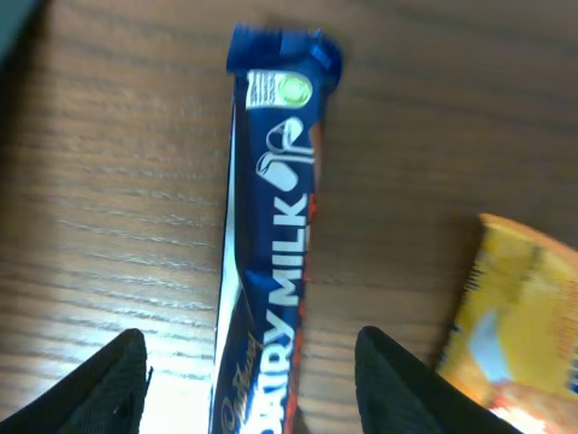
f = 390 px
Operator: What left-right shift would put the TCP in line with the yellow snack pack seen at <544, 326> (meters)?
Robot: 0.085 meters to the right
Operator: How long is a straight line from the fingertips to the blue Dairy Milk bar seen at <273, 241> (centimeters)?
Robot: 3.5 centimeters
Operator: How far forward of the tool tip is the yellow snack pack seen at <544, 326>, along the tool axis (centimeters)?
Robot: 1.5 centimeters
